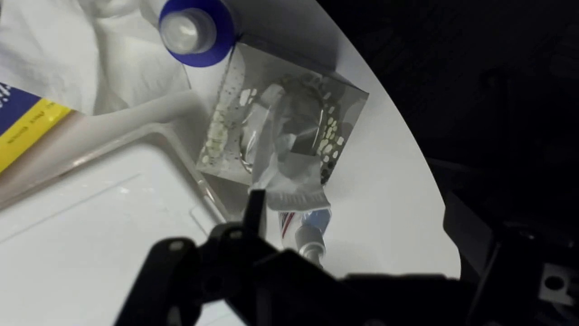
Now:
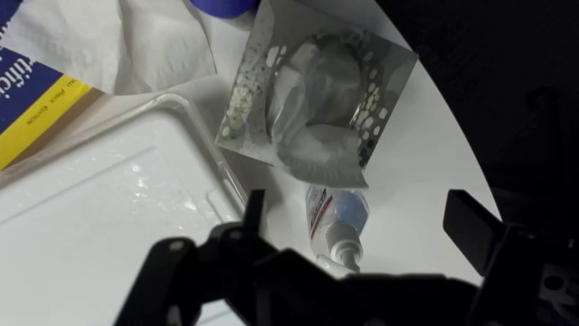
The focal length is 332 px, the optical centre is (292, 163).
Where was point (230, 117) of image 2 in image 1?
[209, 148]
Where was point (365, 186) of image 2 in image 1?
[328, 204]
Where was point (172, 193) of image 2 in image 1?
[159, 210]
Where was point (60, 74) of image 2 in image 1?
[39, 98]
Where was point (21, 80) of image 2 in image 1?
[0, 103]
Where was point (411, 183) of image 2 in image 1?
[369, 180]
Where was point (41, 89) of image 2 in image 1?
[21, 111]
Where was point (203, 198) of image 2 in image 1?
[186, 215]
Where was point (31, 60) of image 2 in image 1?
[9, 85]
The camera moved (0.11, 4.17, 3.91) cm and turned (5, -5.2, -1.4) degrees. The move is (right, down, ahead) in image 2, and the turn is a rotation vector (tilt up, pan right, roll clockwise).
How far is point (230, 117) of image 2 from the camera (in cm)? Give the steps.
Same point in image 1: (209, 148)
Lens distortion: small
Without the rotation = (209, 148) rotated by (-5, 5.2, 1.4) degrees = (240, 175)
Disparity in y = 175 - 117 = 58 px
Pixels from centre = 175 - 163 = 12 px
Depth = (focal length · move down - pixels from centre · move ahead) / disparity = (332 · 4.17 - 12 · 3.91) / 58 = (1384.44 - 46.92) / 58 = 1337.52 / 58 = 23.1 cm
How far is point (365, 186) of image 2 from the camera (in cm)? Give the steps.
Same point in image 1: (328, 204)
Lens distortion: small
Without the rotation = (328, 204) rotated by (-5, 5.2, 1.4) degrees = (358, 236)
Disparity in y = 236 - 186 = 50 px
Pixels from centre = 236 - 163 = 73 px
Depth = (focal length · move down - pixels from centre · move ahead) / disparity = (332 · 4.17 - 73 · 3.91) / 50 = (1384.44 - 285.43) / 50 = 1099.01 / 50 = 22.0 cm
